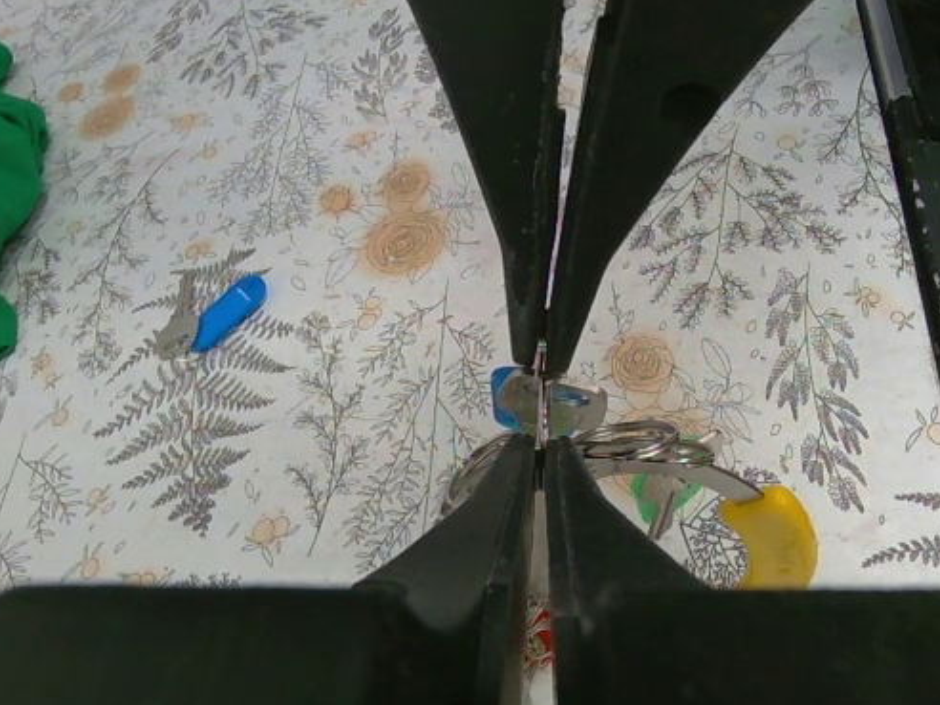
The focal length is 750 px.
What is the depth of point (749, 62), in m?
0.09
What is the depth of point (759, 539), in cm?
17.7
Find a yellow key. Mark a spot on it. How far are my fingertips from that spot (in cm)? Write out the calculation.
Where the fingertips would meet: pixel (535, 448), depth ≈ 14.9 cm
Yellow key: pixel (772, 526), depth ≈ 16.9 cm
Ahead = object depth - fingertip depth = 16.9 - 14.9 = 2.0 cm
Right of the fingertips ≈ 5.3 cm
Down from the fingertips ≈ 2.0 cm
Straight-line distance = sqrt(ahead^2 + right^2 + down^2) = sqrt(2.0^2 + 5.3^2 + 2.0^2) = 6.0 cm
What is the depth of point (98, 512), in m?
0.33
